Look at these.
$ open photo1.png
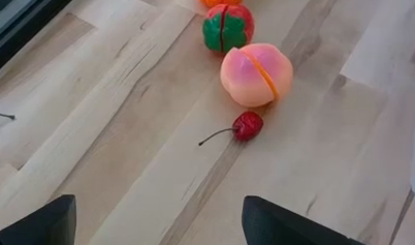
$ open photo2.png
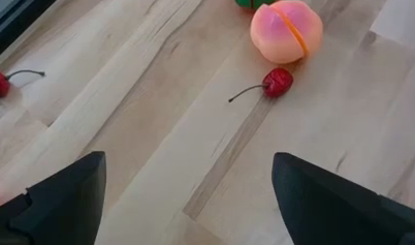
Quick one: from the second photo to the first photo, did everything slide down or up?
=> down
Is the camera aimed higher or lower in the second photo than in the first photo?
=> lower
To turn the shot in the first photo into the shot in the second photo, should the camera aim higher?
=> no
